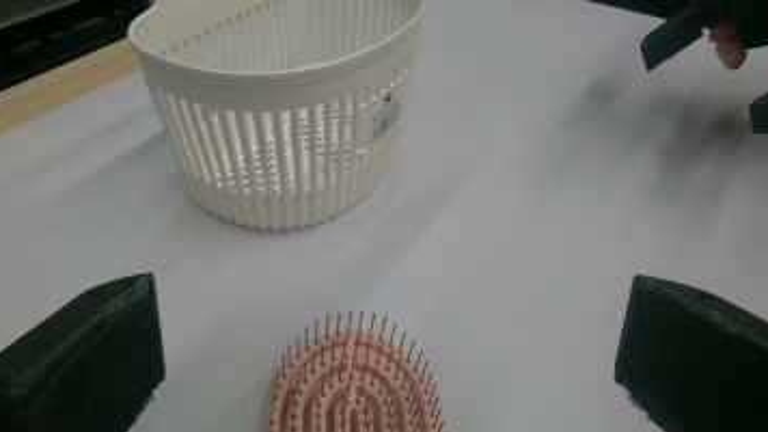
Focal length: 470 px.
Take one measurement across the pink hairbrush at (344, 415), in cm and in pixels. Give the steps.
True span ≈ 7.4 cm
Edges: (268, 415), (441, 415)
Span in pixels = 441 - 268 = 173 px
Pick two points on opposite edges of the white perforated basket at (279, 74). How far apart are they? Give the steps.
True span ≈ 12.4 cm
Edges: (160, 114), (400, 114)
Span in pixels = 400 - 160 = 240 px
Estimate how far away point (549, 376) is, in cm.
22.3
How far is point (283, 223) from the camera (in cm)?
26.7
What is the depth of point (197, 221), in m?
0.28
